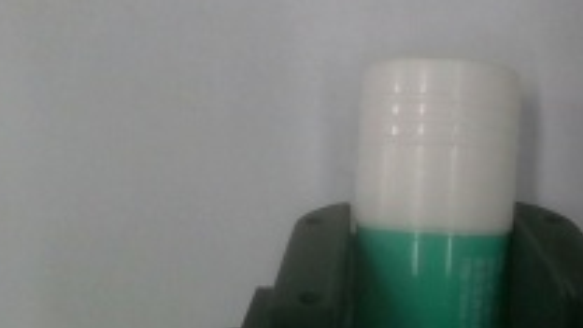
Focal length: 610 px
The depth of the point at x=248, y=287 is 12.5 cm.
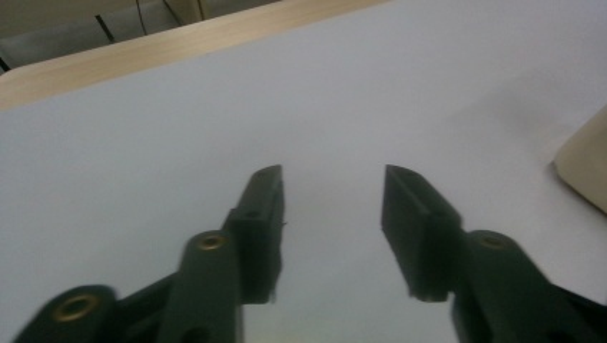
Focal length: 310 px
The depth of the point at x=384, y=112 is 27.0 cm.
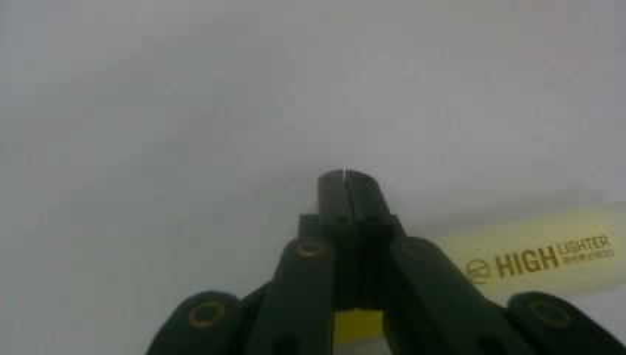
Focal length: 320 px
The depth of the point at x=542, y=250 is 8.8 cm.
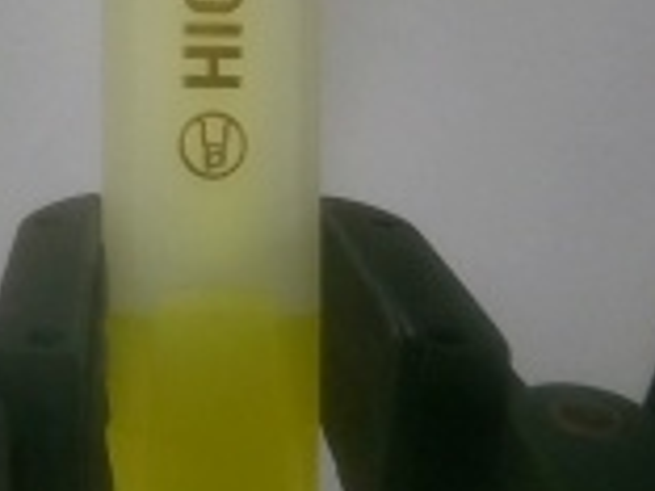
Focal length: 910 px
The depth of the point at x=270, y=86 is 8.5 cm.
